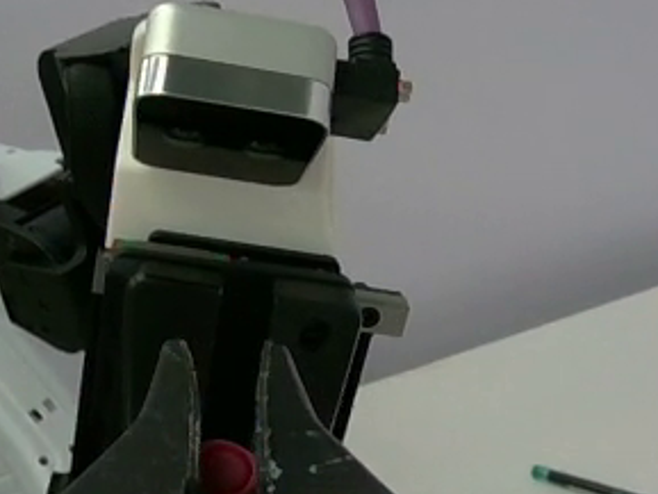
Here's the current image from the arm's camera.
How far away does the green pen at 615,492 sit from the point where this was shot? 0.624 meters
If I'm looking through this camera, how far away is the spot at pixel 581,12? 0.802 meters
whether the spot at pixel 28,244 is farther from the viewer than the spot at pixel 347,71
(Y/N) Y
The spot at pixel 538,69: less than 0.4 meters from camera? (Y/N) N
How far back from the lens is the spot at pixel 181,192? 0.214 meters
Can you estimate how far the green pen at 615,492 is from the spot at pixel 181,192? 0.503 meters
Estimate the distance between the camera and the spot at pixel 492,121. 0.820 meters
